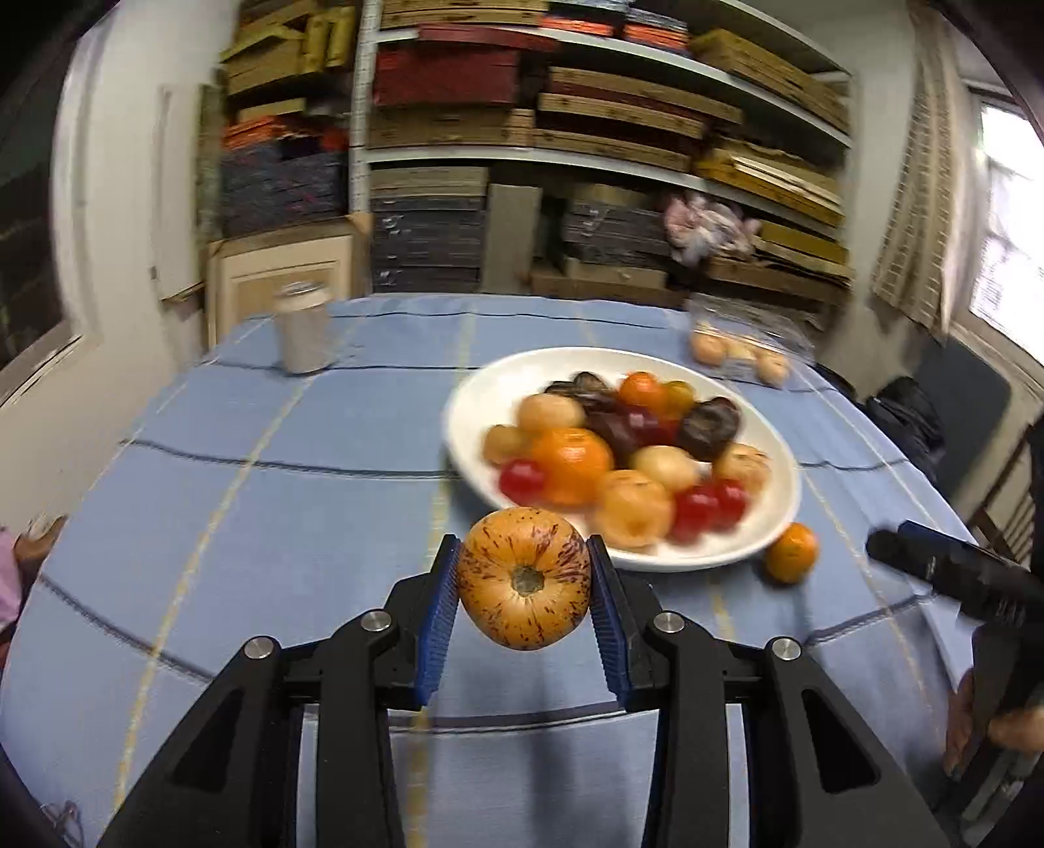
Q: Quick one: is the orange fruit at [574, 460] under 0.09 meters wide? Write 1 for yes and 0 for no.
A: 1
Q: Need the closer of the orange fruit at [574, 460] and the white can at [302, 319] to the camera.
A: the orange fruit
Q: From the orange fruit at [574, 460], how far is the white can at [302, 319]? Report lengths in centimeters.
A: around 30.2 centimeters
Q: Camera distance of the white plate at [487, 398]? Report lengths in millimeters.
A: around 305 millimeters
